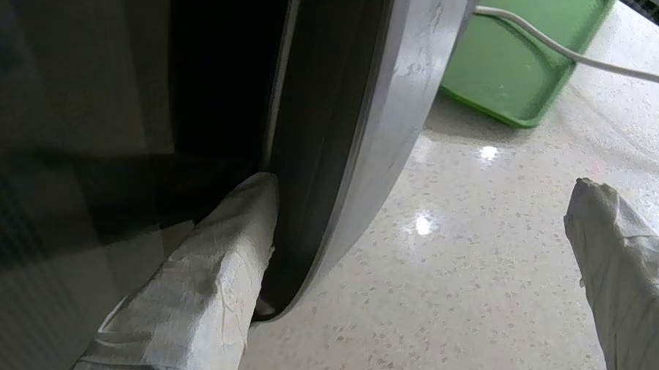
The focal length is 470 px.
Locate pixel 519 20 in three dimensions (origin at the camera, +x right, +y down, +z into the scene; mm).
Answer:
(193, -166, 471)

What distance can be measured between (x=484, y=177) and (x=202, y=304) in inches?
11.74

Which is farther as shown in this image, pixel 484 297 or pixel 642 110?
pixel 642 110

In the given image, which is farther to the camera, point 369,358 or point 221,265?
point 369,358

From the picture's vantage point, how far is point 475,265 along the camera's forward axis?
295 millimetres

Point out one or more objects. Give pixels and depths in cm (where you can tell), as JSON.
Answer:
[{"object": "white cable", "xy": [641, 74]}, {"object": "green tray", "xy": [514, 45], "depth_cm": 45.5}]

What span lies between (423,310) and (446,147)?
0.455 feet

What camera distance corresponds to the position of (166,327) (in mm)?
79

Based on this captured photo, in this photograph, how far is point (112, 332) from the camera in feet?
0.256

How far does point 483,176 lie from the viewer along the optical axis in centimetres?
34.7

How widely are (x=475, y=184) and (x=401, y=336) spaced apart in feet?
0.451

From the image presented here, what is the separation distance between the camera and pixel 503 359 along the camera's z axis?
0.261 m

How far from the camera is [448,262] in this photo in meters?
0.292

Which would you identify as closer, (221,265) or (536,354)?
(221,265)

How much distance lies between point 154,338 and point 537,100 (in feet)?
1.357

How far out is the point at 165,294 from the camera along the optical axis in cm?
8.6

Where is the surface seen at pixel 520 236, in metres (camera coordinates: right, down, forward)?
(0.135, 0.036, 0.321)

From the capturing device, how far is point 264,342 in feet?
0.788
